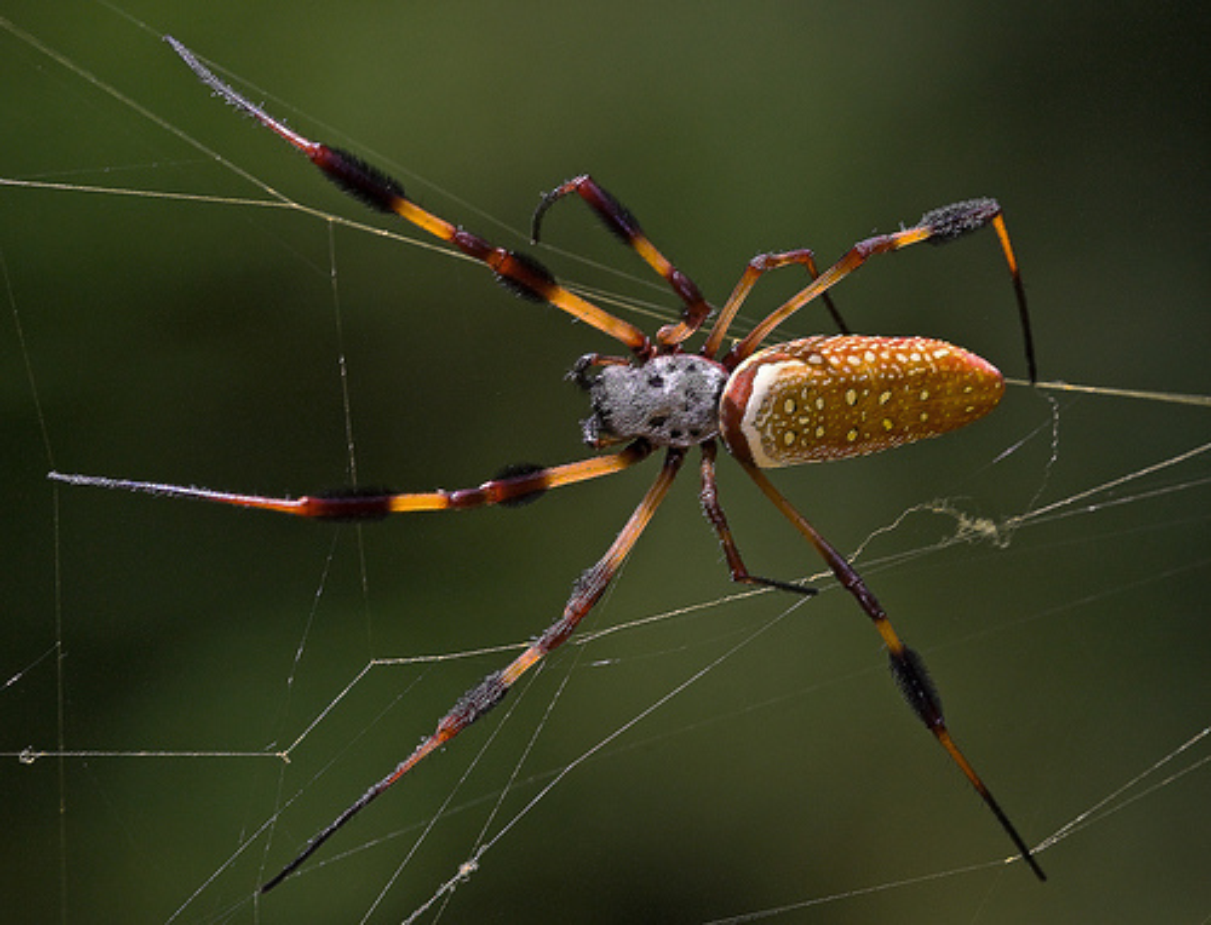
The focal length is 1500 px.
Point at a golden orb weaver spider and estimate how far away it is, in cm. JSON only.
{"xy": [681, 415], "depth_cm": 11.2}
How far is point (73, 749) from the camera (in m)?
0.11
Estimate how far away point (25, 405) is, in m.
0.11
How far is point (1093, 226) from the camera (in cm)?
13.8
